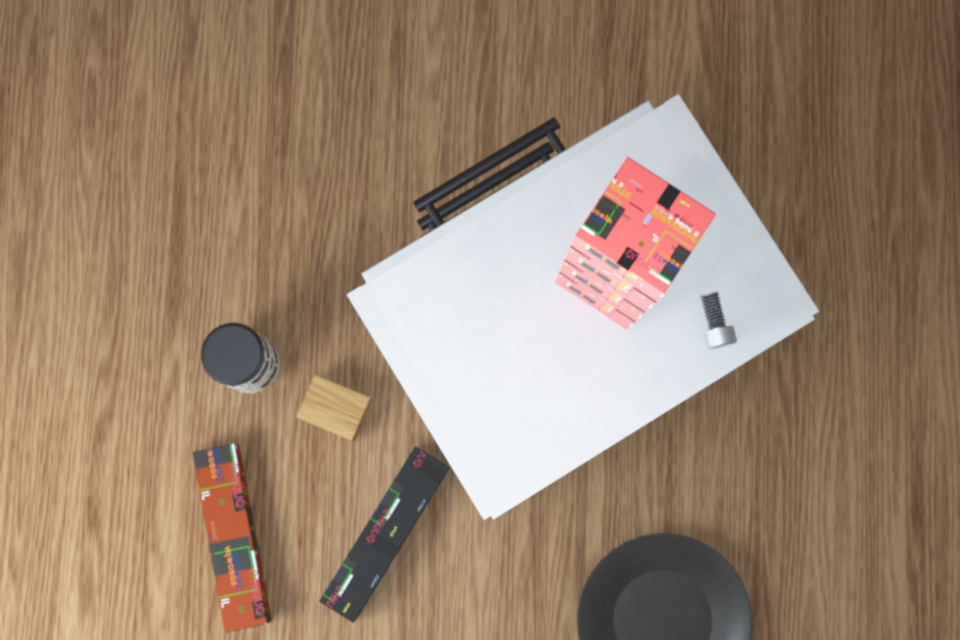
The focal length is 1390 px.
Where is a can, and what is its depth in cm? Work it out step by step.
Pixel: (239, 358)
Endpoints: (222, 384), (257, 332)
Size in the image = √((257 - 222)² + (384 - 332)²) = 63 px
Physical size ≈ 6.5 cm
Distance from the camera = focal length × physical size / size in the image = 1390 × 6.5 / 63 = 143.4 cm
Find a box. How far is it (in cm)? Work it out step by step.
Pixel: (384, 534)
Endpoints: (336, 612), (432, 456)
Size in the image = √((432 - 336)² + (612 - 456)²) = 183 px
Physical size ≈ 19.5 cm
Distance from the camera = focal length × physical size / size in the image = 1390 × 19.5 / 183 = 148.1 cm
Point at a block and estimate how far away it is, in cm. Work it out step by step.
Pixel: (334, 407)
Endpoints: (305, 395), (363, 420)
Size in the image = √((363 - 305)² + (420 - 395)²) = 63 px
Physical size ≈ 6.9 cm
Distance from the camera = focal length × physical size / size in the image = 1390 × 6.9 / 63 = 152.2 cm
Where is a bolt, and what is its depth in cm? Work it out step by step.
Pixel: (716, 323)
Endpoints: (709, 293), (722, 346)
Size in the image = √((722 - 709)² + (346 - 293)²) = 55 px
Physical size ≈ 4.5 cm
Distance from the camera = focal length × physical size / size in the image = 1390 × 4.5 / 55 = 113.7 cm
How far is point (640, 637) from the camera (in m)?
1.519
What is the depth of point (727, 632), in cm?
151.4
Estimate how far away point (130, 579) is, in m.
1.526
